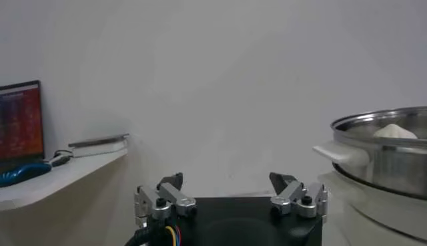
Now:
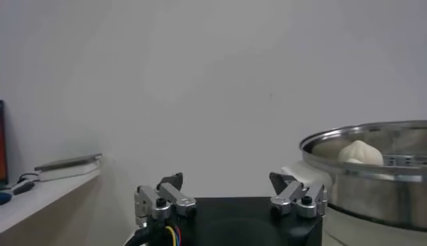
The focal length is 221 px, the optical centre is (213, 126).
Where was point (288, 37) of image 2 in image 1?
[319, 19]
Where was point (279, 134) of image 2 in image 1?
[304, 119]
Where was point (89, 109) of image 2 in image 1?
[118, 90]
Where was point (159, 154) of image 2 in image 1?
[184, 136]
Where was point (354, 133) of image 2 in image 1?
[389, 117]
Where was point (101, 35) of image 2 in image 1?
[131, 17]
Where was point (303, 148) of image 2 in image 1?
[335, 128]
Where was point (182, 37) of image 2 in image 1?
[210, 20]
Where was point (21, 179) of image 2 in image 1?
[56, 154]
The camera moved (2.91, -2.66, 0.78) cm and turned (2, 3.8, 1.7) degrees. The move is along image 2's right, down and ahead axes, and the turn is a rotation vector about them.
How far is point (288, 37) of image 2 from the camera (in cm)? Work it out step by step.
In image 1: (319, 19)
Lens distortion: small
With the camera's turn undone = (319, 19) rotated by (-2, -3.8, -1.7) degrees = (297, 28)
Parallax in x = 297 - 288 = 9 px, too small to triangulate
Depth by eye ≈ 60.9 cm
